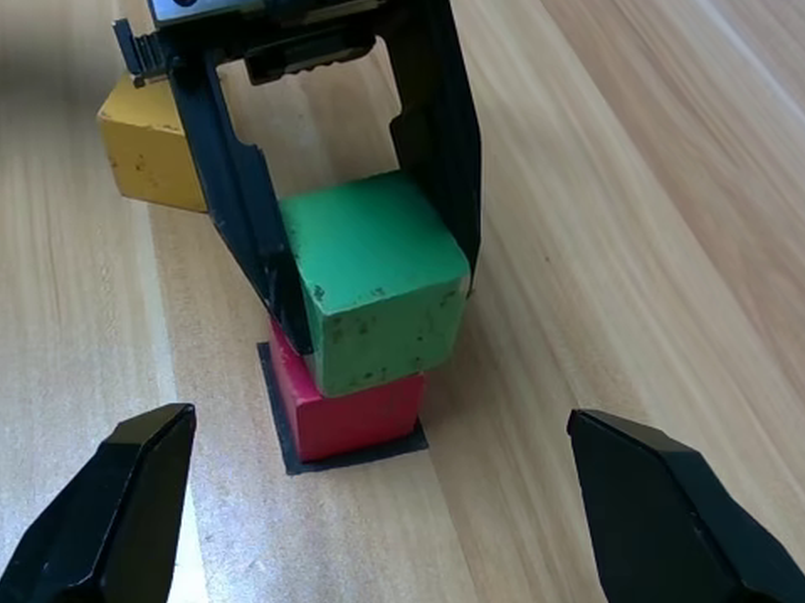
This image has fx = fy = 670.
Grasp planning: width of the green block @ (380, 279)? It's about 4.3 centimetres across.
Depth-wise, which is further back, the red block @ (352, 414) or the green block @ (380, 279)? The red block is more distant.
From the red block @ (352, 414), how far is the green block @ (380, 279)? Approximately 5.4 centimetres.
